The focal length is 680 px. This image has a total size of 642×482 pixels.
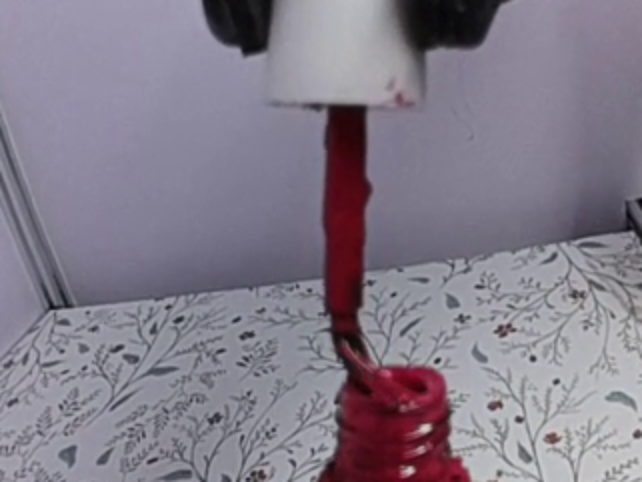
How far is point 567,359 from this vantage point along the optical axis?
0.493m

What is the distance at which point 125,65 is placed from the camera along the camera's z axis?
740 millimetres

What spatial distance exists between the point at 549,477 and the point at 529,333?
0.169 m

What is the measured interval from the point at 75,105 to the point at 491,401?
582 millimetres

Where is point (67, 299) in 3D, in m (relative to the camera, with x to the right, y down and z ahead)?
(-0.347, 0.083, 0.893)

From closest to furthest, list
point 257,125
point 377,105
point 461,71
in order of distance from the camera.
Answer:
point 377,105 < point 461,71 < point 257,125

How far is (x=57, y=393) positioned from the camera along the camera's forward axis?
642mm

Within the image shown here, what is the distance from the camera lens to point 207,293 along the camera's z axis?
2.543 ft

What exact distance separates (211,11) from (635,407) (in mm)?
445

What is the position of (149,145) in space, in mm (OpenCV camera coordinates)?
(-202, -109, 776)

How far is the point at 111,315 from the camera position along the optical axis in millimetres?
780

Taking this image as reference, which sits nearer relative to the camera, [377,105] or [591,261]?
[377,105]

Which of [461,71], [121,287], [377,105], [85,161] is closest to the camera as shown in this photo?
[377,105]

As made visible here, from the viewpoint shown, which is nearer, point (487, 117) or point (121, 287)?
point (487, 117)

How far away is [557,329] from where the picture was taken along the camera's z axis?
1.754ft

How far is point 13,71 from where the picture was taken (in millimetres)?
772

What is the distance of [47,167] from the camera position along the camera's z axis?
2.684 ft

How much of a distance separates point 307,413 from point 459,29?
492 millimetres

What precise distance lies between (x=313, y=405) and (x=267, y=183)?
0.309 metres

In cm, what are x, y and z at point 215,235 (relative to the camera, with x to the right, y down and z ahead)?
(-12.6, -0.6, 80.8)

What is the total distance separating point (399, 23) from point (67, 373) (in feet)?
2.273

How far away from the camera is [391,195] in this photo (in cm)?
74.2

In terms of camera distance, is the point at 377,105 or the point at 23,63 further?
the point at 23,63
